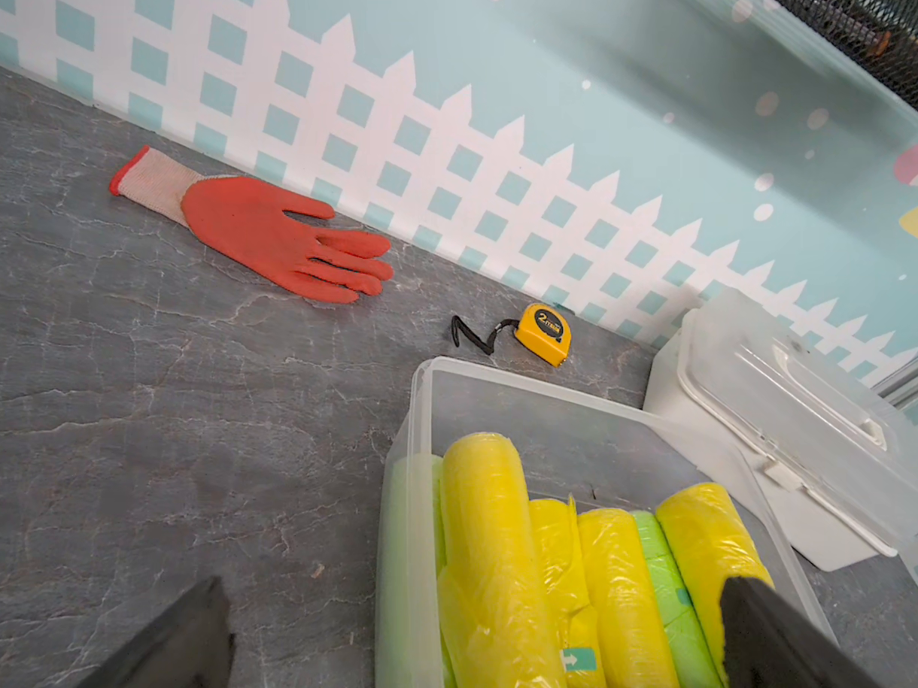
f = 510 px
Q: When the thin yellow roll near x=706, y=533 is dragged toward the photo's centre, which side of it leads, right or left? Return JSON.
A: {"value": "left"}
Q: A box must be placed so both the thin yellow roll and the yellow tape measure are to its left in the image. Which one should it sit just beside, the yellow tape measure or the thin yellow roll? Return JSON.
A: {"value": "the thin yellow roll"}
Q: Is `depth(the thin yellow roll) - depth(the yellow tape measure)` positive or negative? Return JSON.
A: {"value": "negative"}
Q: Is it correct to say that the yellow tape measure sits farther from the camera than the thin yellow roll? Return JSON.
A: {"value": "yes"}
